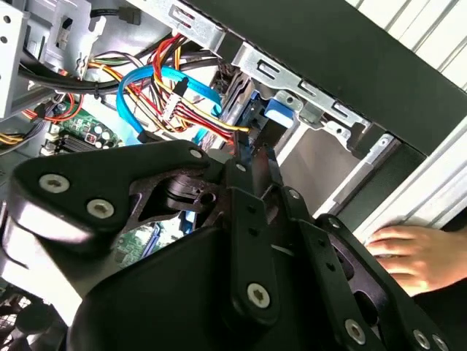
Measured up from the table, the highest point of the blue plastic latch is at 16.5 centimetres.
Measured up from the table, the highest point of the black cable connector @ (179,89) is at 16.6 centimetres.
